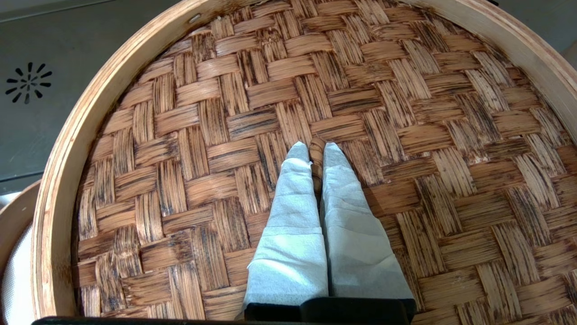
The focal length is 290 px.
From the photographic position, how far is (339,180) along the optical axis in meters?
0.110

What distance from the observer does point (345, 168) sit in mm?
114

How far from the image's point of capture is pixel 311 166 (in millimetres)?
123

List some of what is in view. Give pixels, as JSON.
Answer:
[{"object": "lid", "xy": [405, 90]}]
